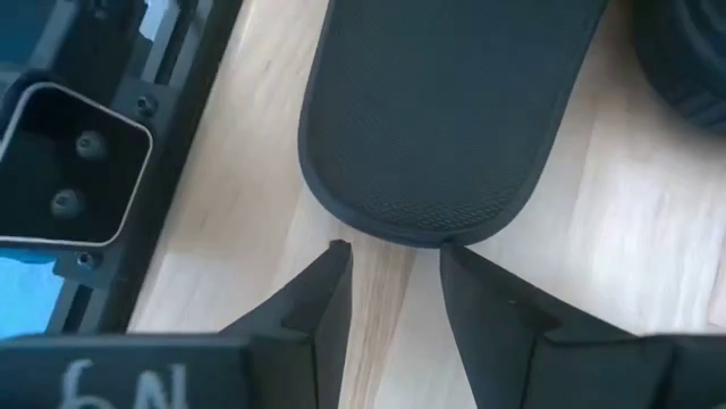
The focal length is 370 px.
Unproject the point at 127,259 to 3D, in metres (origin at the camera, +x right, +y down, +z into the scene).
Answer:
(-0.085, 0.019, 0.132)

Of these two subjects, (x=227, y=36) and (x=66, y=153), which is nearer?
(x=66, y=153)

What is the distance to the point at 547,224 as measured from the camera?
0.127 metres

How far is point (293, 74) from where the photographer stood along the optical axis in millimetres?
149

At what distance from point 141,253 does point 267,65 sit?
0.088 metres

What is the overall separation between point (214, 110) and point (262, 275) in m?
0.070

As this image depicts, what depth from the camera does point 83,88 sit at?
0.341 feet

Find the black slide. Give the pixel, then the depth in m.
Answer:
(441, 114), 0.112 m

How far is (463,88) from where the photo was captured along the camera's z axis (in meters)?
0.112

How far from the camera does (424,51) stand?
0.376ft

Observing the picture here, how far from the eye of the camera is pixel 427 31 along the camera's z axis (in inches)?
4.54

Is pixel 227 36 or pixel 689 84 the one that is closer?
pixel 689 84

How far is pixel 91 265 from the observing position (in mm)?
127

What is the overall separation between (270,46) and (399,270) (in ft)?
0.343

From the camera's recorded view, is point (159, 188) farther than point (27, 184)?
Yes

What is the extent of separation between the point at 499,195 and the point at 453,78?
0.126 feet

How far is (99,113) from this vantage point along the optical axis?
0.347 ft

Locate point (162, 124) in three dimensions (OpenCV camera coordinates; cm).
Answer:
(-7.3, -3.0, 13.4)
